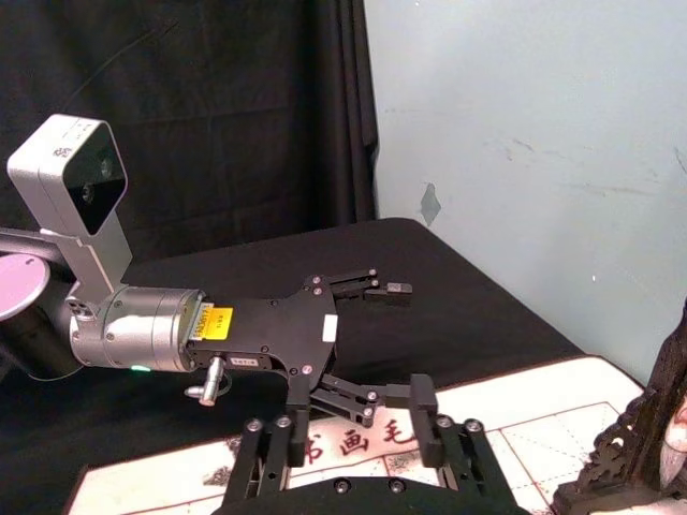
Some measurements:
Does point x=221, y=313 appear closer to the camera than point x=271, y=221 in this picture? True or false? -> true
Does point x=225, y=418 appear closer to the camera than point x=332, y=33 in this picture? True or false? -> true
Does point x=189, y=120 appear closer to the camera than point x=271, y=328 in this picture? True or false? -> false
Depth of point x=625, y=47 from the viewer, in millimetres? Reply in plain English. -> From where the picture was taken, point x=625, y=47 is about 330 millimeters away.
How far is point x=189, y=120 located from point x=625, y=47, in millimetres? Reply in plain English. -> Going straight from point x=189, y=120 to point x=625, y=47 covers 729 millimeters.
